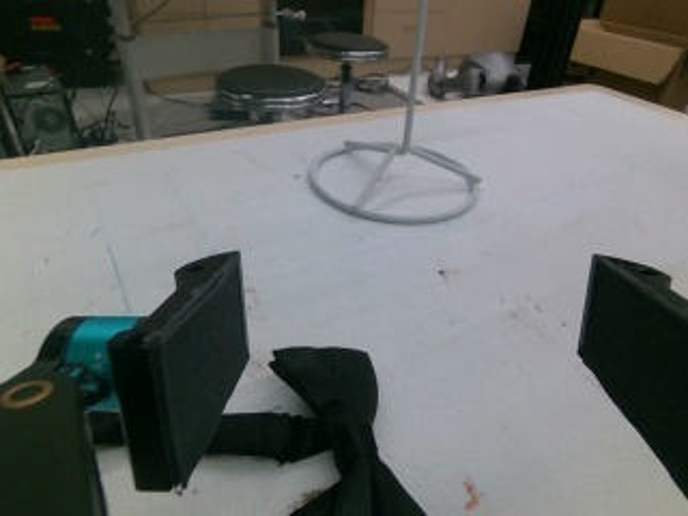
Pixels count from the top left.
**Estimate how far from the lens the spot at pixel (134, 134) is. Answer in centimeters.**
About 194.8 cm.

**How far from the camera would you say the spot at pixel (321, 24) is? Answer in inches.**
About 91.4 in.

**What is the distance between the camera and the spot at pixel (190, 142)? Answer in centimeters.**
About 43.5 cm.

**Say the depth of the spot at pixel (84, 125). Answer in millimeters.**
About 2046 mm.

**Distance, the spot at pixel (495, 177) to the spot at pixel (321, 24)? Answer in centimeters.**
About 222.1 cm.

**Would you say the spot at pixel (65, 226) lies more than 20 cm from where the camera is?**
Yes.

